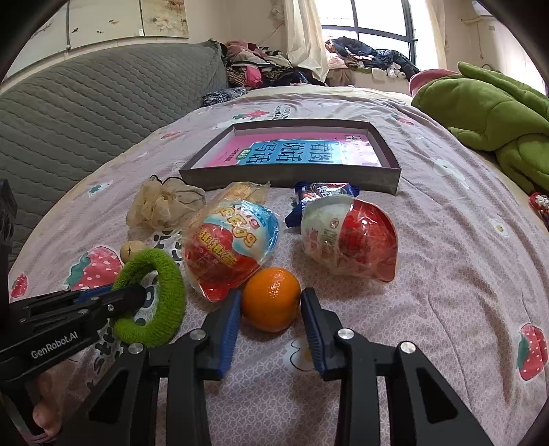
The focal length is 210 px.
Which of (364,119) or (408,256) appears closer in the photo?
(408,256)

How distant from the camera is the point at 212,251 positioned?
0.119 meters

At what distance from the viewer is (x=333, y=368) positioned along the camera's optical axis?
6.3 cm

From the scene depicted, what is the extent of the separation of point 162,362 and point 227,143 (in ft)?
1.394

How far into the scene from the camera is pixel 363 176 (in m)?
0.224

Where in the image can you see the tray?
(292, 178)

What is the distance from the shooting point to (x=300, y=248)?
0.168 meters

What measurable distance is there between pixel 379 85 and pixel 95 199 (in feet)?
9.822

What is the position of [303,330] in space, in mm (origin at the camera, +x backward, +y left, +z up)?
(-118, -19, -54)

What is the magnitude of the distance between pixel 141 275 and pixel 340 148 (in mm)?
344

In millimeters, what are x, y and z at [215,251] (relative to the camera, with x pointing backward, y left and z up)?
(-119, 33, -6)

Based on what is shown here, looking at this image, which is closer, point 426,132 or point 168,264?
point 168,264

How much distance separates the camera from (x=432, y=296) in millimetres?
121

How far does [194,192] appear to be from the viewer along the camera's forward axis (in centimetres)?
23.4

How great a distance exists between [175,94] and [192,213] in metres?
1.125

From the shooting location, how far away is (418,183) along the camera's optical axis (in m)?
0.231

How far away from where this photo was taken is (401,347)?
0.208 feet

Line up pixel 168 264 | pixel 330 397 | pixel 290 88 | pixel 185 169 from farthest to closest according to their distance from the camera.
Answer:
pixel 290 88
pixel 185 169
pixel 168 264
pixel 330 397
